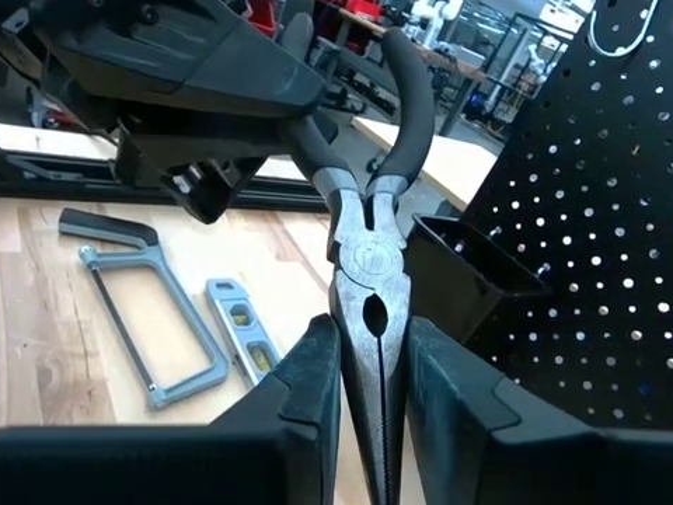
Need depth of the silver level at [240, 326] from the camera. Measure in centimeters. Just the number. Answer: 42.8
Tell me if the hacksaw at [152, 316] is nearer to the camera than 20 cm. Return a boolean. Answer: False
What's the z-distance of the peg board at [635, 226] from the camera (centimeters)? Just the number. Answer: 31.2
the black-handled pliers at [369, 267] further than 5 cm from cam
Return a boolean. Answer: True
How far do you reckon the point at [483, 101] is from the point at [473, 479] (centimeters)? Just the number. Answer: 450.9
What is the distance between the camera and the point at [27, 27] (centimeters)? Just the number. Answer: 14.5
